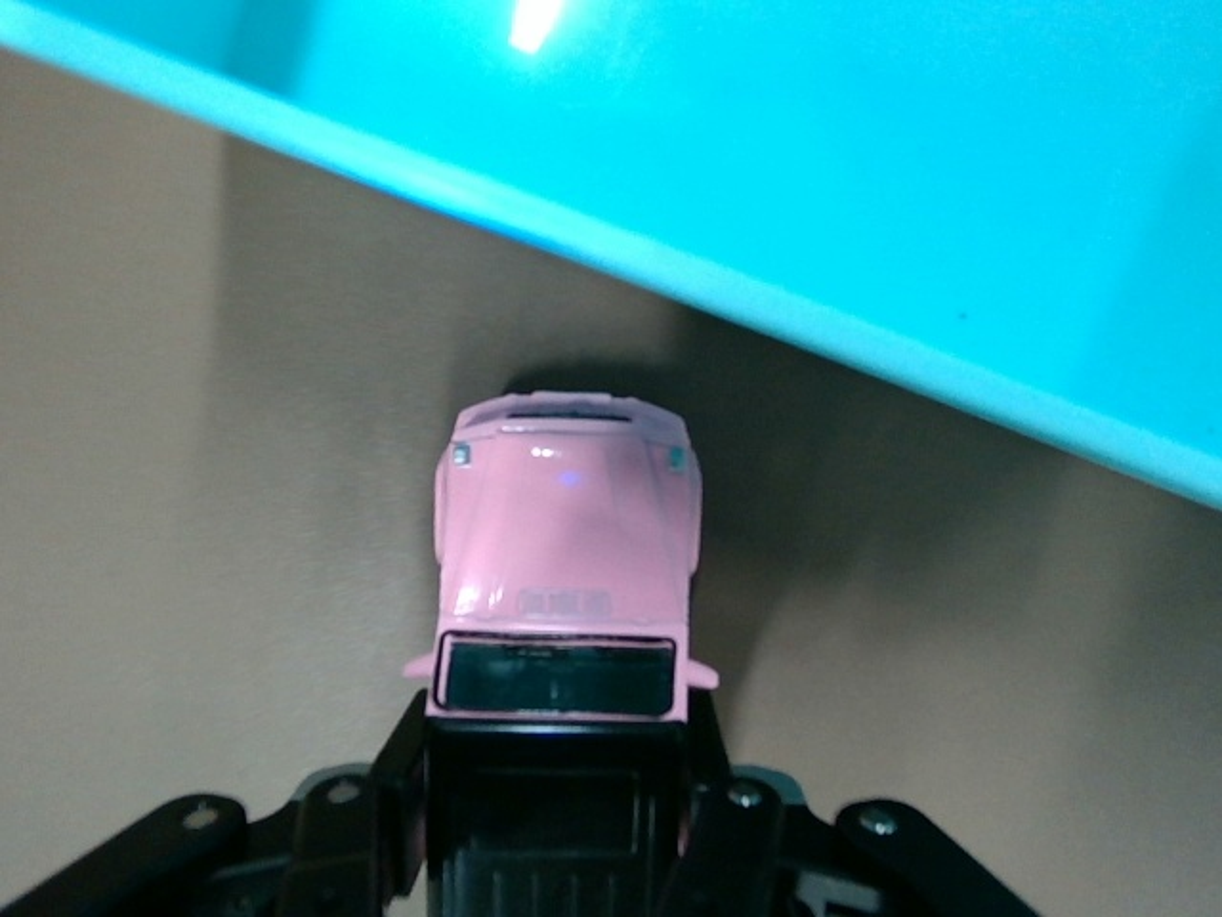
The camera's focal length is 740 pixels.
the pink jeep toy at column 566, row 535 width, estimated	0.048 meters
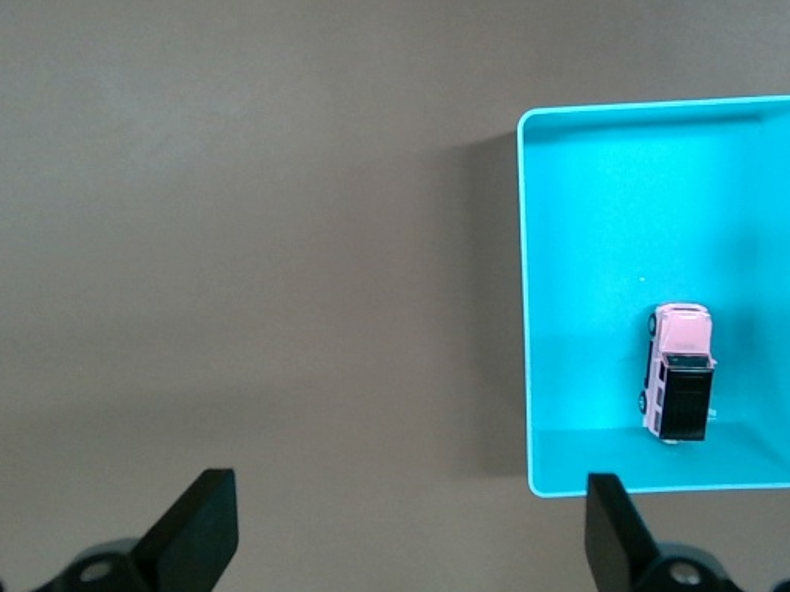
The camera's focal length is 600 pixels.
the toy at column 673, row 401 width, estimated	0.057 meters
